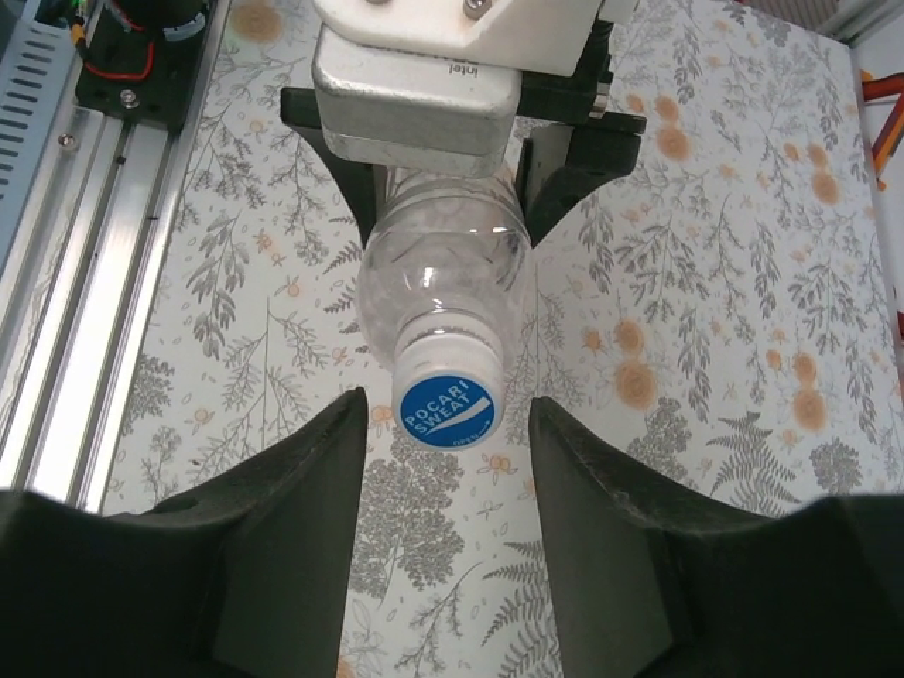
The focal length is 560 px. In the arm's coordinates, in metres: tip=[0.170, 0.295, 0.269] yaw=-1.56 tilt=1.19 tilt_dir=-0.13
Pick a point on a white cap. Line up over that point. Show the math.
White cap: at (447, 377)
Going straight down, the gripper lands at: (448, 408)
Gap right in the picture ≈ -0.004 m
Gap up in the picture ≈ 0.005 m
Picture right, in the arm's axes = (cos(yaw), sin(yaw)) = (cos(-1.56), sin(-1.56)) = (0.011, -1.000)
Picture up, in the arm's axes = (-sin(yaw), cos(yaw)) = (1.000, 0.011)
Move = gap right * picture right + gap up * picture up = -0.004 * (0.011, -1.000) + 0.005 * (1.000, 0.011) = (0.005, 0.004) m
Goal = tip + move = (0.170, 0.295) + (0.005, 0.004) = (0.175, 0.299) m
Distance to move = sqrt(0.005^2 + 0.004^2) = 0.006 m
Lined up before moving (within 0.02 m)? 0.006 < 0.02, so yes
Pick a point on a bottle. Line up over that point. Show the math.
Bottle: at (447, 254)
Going straight down, the gripper lands at: (448, 408)
Gap right in the picture ≈ 0.002 m
Gap up in the picture ≈ 0.048 m
Picture right, in the arm's axes = (cos(yaw), sin(yaw)) = (cos(-1.56), sin(-1.56)) = (0.011, -1.000)
Picture up, in the arm's axes = (-sin(yaw), cos(yaw)) = (1.000, 0.011)
Move = gap right * picture right + gap up * picture up = 0.002 * (0.011, -1.000) + 0.048 * (1.000, 0.011) = (0.048, -0.001) m
Goal = tip + move = (0.170, 0.295) + (0.048, -0.001) = (0.218, 0.294) m
Distance to move = sqrt(0.048^2 + (-0.001)^2) = 0.048 m
Lined up before moving (within 0.02 m)? 0.048 >= 0.02, so no
